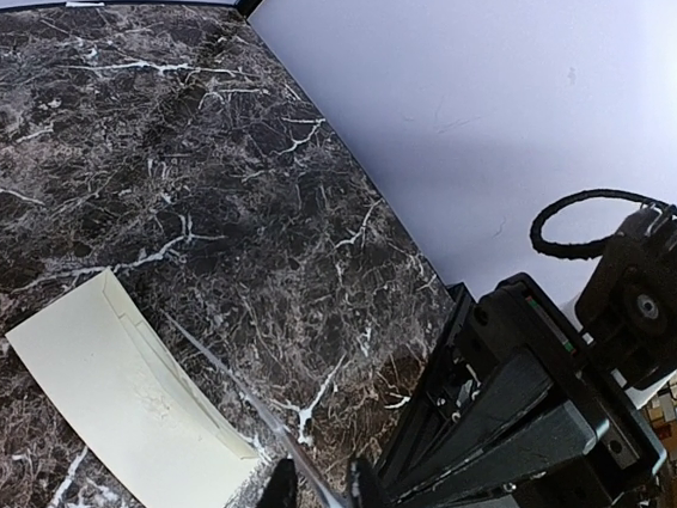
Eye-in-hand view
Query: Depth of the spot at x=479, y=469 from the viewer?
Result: 11.4 centimetres
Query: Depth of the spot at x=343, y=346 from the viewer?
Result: 48.7 centimetres
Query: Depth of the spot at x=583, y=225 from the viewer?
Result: 63.6 centimetres
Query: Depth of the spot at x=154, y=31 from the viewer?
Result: 49.2 centimetres
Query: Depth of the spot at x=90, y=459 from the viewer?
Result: 23.9 centimetres
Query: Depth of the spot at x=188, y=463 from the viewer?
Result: 29.0 centimetres
